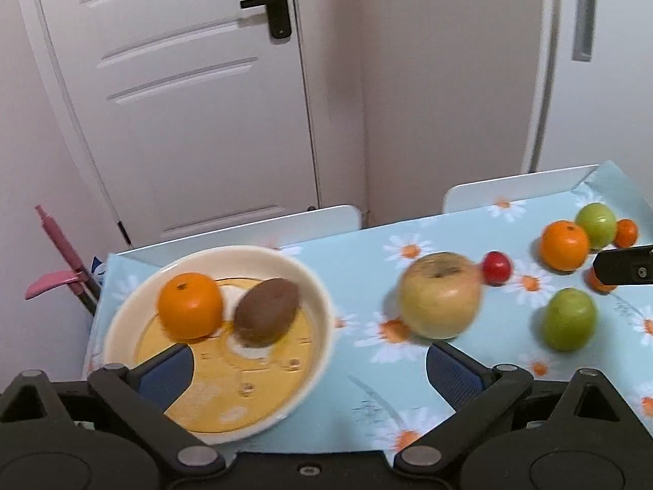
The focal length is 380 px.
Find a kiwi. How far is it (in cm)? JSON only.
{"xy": [265, 313], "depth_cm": 30.4}
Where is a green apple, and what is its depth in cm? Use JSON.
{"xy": [570, 315], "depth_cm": 26.2}
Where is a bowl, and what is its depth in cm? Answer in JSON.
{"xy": [259, 386], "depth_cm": 29.2}
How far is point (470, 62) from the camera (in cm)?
55.3
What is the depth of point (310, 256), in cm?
40.4
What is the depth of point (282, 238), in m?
0.41
